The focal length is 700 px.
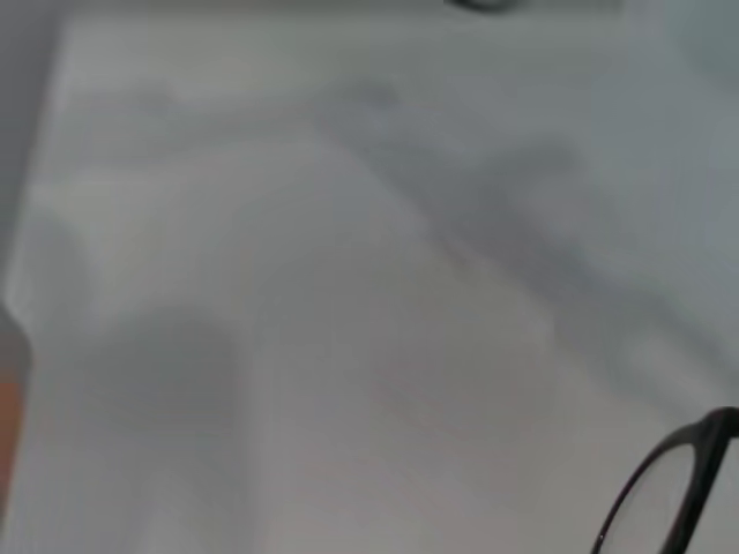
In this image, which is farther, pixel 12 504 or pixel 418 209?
pixel 418 209

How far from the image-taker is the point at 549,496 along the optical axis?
0.323m

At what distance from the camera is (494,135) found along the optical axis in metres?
0.521

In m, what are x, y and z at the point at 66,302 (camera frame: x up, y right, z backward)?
(-0.013, -0.167, -0.378)

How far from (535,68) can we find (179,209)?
328 mm

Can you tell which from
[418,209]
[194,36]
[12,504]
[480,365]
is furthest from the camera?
[194,36]

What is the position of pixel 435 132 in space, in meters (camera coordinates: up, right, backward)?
(0.109, 0.043, -0.517)

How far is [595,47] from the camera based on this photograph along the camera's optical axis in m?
0.620

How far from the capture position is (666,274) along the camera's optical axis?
1.429 ft

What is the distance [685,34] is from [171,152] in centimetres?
46.8

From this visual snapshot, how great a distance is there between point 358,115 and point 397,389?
0.804ft

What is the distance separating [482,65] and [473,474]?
37.8cm

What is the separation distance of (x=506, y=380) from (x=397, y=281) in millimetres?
87

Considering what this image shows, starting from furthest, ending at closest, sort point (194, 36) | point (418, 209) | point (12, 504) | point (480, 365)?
point (194, 36), point (418, 209), point (480, 365), point (12, 504)

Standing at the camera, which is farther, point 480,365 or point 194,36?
point 194,36

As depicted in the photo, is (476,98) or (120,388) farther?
(476,98)

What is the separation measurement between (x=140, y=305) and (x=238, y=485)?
123mm

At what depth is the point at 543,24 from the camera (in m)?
0.643

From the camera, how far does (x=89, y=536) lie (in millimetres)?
289

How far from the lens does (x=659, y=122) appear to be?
55.0 centimetres

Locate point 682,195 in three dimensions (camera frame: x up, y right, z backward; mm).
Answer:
(58, 213, -492)

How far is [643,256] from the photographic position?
0.445 metres

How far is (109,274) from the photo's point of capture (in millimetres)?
394
